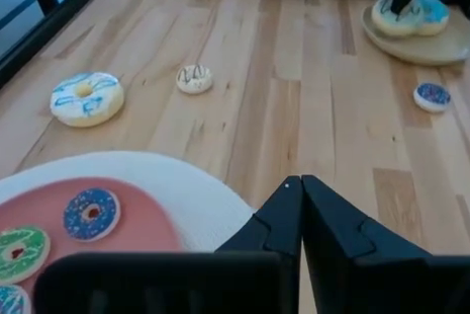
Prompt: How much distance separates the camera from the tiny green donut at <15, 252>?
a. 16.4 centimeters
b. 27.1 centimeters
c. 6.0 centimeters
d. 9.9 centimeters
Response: b.

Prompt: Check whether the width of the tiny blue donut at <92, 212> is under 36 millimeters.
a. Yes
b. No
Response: b.

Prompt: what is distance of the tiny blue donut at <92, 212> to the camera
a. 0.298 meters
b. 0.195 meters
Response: a.

